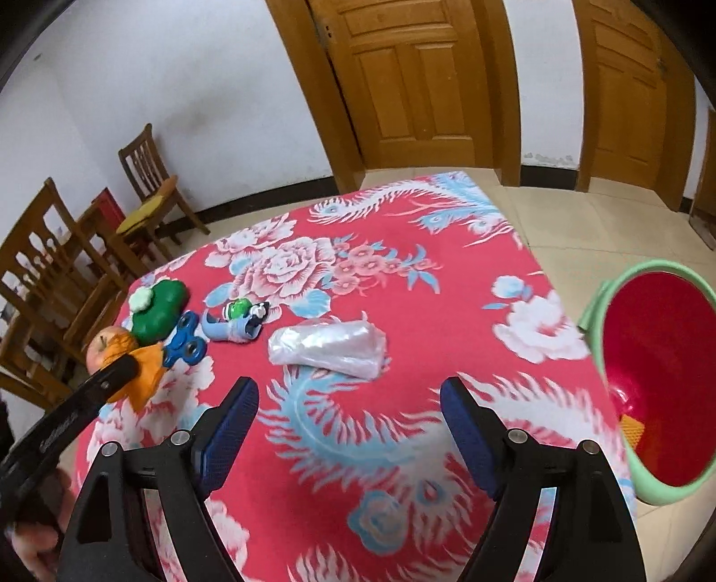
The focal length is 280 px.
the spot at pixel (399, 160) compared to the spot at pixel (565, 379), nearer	the spot at pixel (565, 379)
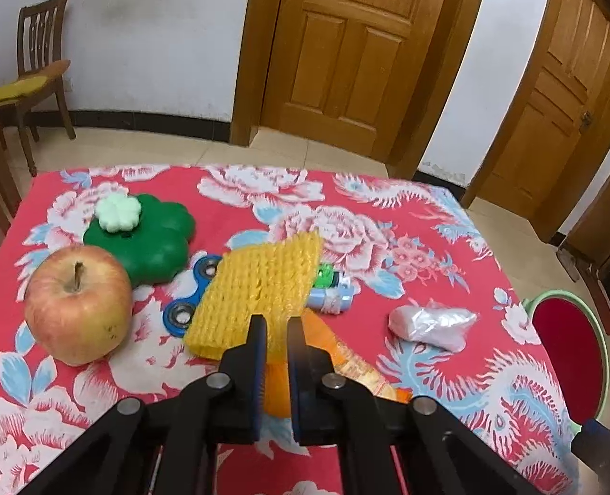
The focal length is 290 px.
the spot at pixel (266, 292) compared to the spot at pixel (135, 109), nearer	the spot at pixel (266, 292)
